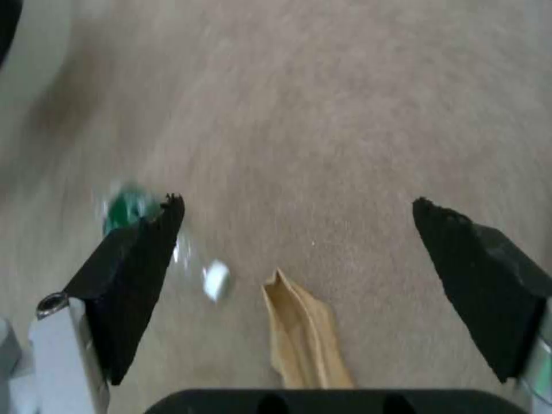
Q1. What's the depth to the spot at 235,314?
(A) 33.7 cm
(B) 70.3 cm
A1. (A)

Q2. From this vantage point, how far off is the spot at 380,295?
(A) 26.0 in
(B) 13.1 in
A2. (B)

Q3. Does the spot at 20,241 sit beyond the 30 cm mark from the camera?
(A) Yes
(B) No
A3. (A)

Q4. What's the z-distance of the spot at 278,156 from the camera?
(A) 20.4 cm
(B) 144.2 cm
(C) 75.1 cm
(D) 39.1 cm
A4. (D)

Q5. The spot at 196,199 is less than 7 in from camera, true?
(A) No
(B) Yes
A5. (A)

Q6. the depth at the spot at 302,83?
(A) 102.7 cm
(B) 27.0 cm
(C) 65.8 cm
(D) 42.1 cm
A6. (D)

